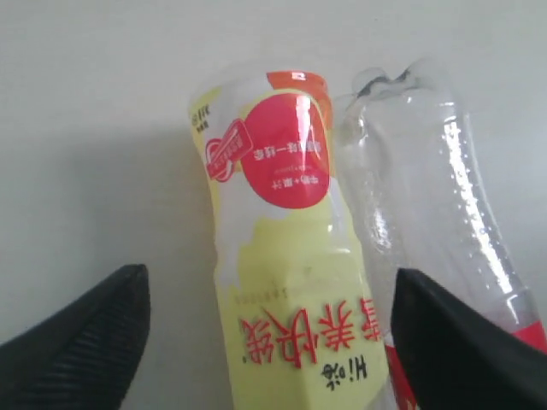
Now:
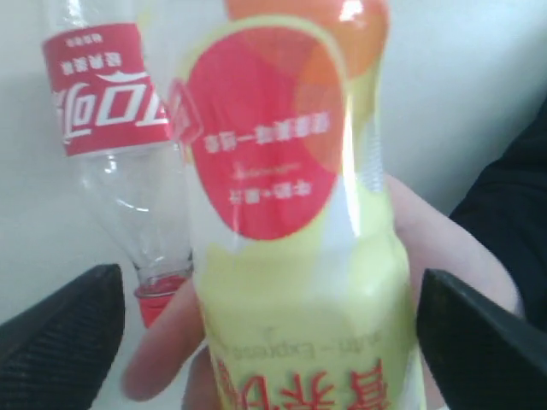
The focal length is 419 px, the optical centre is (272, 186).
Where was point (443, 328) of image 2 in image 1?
on the gripper
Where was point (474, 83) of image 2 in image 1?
out of view
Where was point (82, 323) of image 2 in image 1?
on the gripper
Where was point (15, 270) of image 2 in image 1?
out of view
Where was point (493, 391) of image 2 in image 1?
on the gripper
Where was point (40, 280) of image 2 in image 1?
out of view
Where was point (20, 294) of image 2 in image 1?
out of view
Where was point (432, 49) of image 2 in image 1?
out of view
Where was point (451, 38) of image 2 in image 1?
out of view
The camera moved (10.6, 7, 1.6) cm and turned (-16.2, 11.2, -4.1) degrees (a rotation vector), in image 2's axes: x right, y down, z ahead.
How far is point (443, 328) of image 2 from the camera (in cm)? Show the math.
Same point in image 1: it moves with the camera, so can't triangulate
Depth ≈ 9.9 cm
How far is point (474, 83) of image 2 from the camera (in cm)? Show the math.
Same point in image 1: out of view, so can't triangulate
Depth ≈ 29.5 cm
